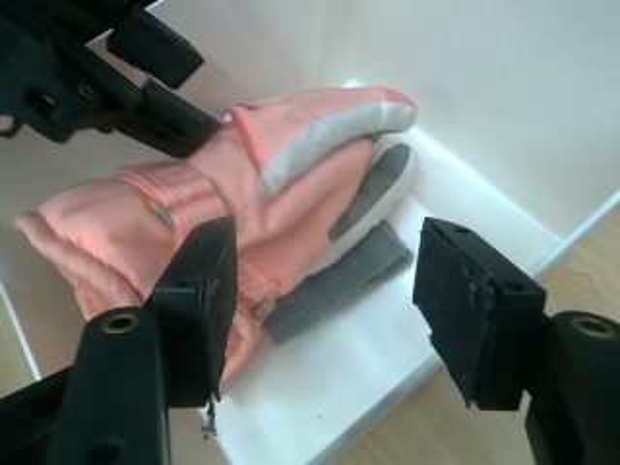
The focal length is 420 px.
Operator: Tell me the distance from the viewpoint to the point at (613, 268). I need it in cm. Return JSON.
Robot: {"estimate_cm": 26.8}
Operator: Between the gloves at (245, 194) and the point at (361, 407), how far is it, in cm? Return JSON.
Robot: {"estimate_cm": 14.4}
Operator: what depth is the gloves at (245, 194) at
I need it in cm. Return JSON.
Robot: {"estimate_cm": 17.9}
Operator: Looking at this photo, would you say the point at (206, 297) is nearer to the camera than the box at (496, 88)? Return JSON.
Robot: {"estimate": true}
Operator: What's the range from the camera to the point at (204, 101), in cm? Return JSON.
Robot: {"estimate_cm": 26.9}
Operator: What's the straight distance from the point at (613, 268) over to the box at (496, 88), in cm? Return JSON.
Robot: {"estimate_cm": 13.4}
Operator: From the camera, how far is the point at (582, 289), in cm? Return JSON.
Robot: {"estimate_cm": 26.4}
